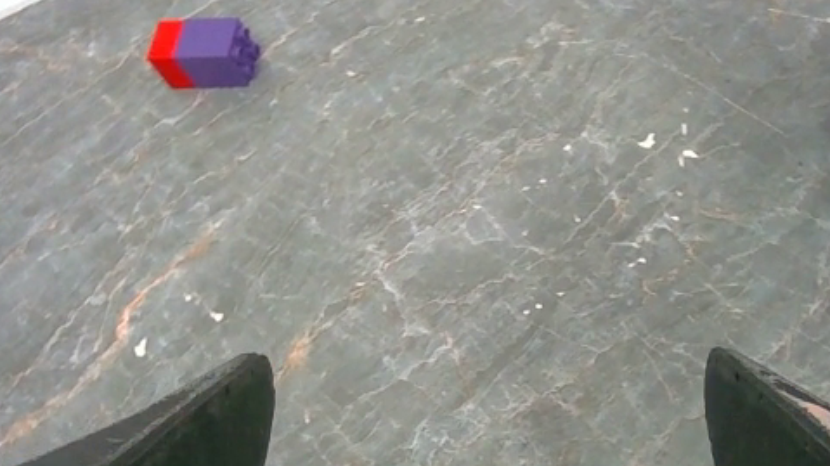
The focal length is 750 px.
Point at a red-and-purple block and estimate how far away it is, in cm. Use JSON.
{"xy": [205, 49], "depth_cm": 47.2}
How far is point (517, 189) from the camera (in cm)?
43.3
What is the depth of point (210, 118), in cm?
48.9
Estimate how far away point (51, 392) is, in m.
0.424
